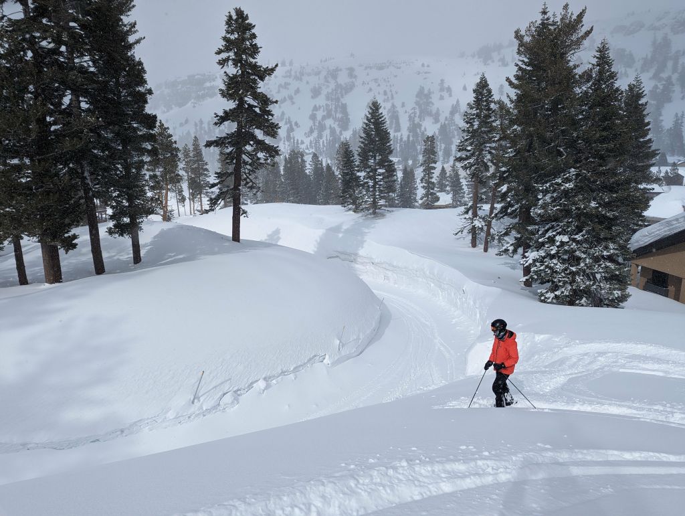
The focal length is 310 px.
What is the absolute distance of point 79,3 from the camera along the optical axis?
11.5m

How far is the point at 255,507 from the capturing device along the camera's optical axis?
2963 mm

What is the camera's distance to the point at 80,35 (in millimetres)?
11406

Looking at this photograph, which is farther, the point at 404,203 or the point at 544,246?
the point at 404,203

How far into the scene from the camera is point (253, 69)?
703 inches

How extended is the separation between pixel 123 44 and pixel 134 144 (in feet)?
16.6

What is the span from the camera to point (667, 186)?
2751 inches

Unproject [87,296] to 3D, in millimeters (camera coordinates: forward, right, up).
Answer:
(10406, -8620, -1288)

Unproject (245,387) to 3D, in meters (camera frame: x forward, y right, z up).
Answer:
(9.21, -2.91, -3.86)

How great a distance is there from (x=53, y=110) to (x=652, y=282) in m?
38.2

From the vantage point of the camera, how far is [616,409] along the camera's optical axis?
231 inches

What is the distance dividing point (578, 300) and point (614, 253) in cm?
253

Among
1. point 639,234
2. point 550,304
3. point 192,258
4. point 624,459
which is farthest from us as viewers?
point 639,234

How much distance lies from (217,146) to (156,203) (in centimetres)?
555

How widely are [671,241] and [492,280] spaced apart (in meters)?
13.6

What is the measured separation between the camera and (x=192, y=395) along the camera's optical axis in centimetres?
844

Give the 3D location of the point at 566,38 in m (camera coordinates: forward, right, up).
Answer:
(15.48, 11.24, 11.02)

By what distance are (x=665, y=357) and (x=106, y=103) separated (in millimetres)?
21254

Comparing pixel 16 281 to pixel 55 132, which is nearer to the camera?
pixel 55 132

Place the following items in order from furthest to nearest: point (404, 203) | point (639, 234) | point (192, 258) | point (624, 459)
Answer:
point (404, 203) → point (639, 234) → point (192, 258) → point (624, 459)

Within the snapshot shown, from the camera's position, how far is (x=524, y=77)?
56.7ft

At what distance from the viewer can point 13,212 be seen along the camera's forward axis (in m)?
10.5
